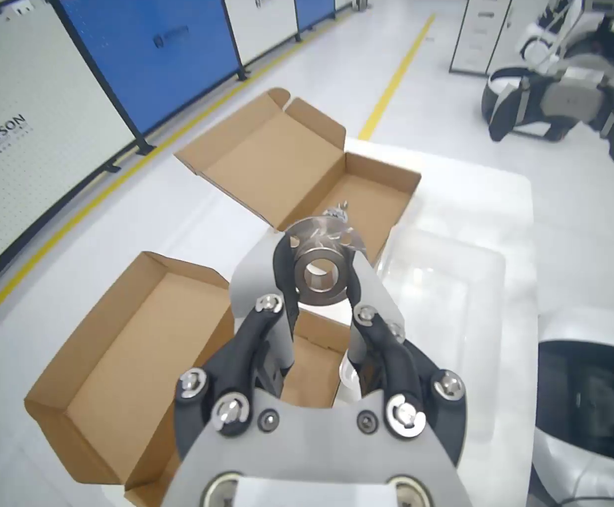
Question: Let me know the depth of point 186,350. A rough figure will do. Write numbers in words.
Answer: Three hundred seventy-six millimetres

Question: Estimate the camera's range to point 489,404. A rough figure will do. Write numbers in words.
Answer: Three hundred fifty-one millimetres

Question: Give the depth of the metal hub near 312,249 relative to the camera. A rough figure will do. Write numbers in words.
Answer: One hundred thirty-three millimetres

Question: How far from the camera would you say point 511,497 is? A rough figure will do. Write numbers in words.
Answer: Two hundred eighty millimetres

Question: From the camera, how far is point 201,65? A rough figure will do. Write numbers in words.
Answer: One thousand nine hundred thirty-three millimetres

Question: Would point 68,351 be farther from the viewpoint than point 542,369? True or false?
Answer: False

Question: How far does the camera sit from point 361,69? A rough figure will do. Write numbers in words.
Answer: Two thousand three hundred twenty-four millimetres

